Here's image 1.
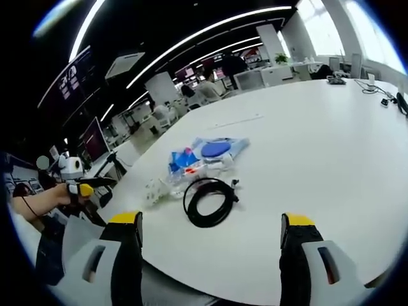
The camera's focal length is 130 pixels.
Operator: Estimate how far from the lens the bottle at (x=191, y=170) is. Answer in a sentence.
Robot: In camera coordinates, the bottle at (x=191, y=170) has a depth of 12.2 inches.
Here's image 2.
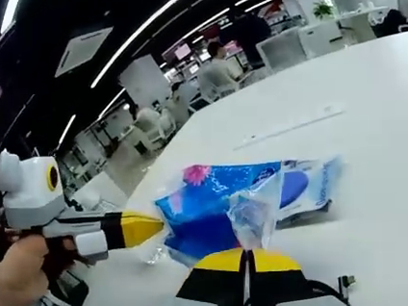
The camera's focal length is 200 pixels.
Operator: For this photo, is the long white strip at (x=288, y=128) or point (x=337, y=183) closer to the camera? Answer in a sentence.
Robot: Between point (x=337, y=183) and the long white strip at (x=288, y=128), the nearer to the camera turns out to be point (x=337, y=183).
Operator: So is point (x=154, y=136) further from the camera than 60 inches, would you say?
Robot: Yes.
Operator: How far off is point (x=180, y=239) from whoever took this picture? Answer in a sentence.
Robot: Seen from the camera, point (x=180, y=239) lies at a depth of 7.4 inches.
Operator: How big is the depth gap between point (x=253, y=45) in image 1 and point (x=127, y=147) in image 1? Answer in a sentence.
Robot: The depth of point (x=253, y=45) in image 1 exceeds that of point (x=127, y=147) in image 1 by 87.0 inches.
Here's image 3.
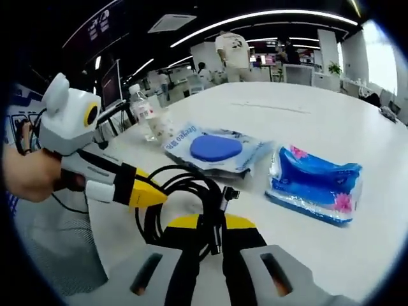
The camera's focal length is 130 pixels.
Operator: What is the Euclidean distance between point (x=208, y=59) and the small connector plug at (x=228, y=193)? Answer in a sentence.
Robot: The straight-line distance between point (x=208, y=59) and the small connector plug at (x=228, y=193) is 235.7 inches.
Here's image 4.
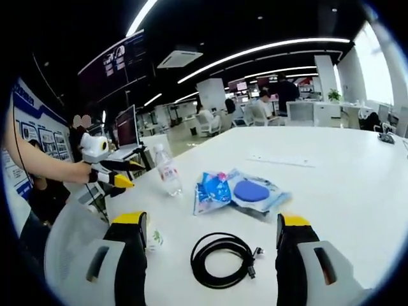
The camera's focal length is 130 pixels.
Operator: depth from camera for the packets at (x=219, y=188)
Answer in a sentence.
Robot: In camera coordinates, the packets at (x=219, y=188) have a depth of 14.5 inches.
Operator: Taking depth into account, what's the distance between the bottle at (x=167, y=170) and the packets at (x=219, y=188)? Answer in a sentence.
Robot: The 3D distance between the bottle at (x=167, y=170) and the packets at (x=219, y=188) comes to 6.6 inches.
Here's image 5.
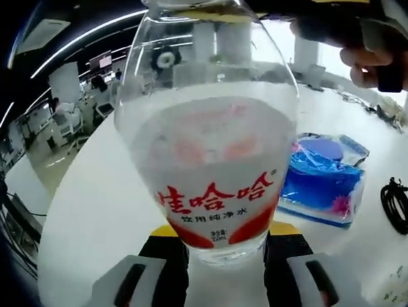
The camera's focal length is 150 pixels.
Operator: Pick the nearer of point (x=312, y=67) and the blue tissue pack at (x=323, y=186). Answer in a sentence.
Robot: Of point (x=312, y=67) and the blue tissue pack at (x=323, y=186), the lower depth value goes to the blue tissue pack at (x=323, y=186).
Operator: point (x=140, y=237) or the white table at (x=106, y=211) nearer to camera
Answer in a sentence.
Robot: When point (x=140, y=237) and the white table at (x=106, y=211) are compared by distance to the camera, the closer is point (x=140, y=237).
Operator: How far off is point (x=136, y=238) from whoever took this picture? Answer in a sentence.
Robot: Point (x=136, y=238) has a depth from the camera of 5.6 inches.
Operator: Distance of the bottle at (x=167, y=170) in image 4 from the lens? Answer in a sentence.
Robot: The distance from the camera to the bottle at (x=167, y=170) in image 4 is 15.7 inches.
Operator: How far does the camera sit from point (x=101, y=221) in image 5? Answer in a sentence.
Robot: The depth of point (x=101, y=221) in image 5 is 6.3 inches.
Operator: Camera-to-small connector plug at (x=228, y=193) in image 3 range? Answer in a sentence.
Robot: Along the camera's viewing axis, the small connector plug at (x=228, y=193) in image 3 is 4.9 inches out.
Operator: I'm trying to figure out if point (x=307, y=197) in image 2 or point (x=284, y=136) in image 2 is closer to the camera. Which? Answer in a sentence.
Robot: The nearer to the camera, of point (x=307, y=197) in image 2 and point (x=284, y=136) in image 2, is point (x=307, y=197) in image 2.
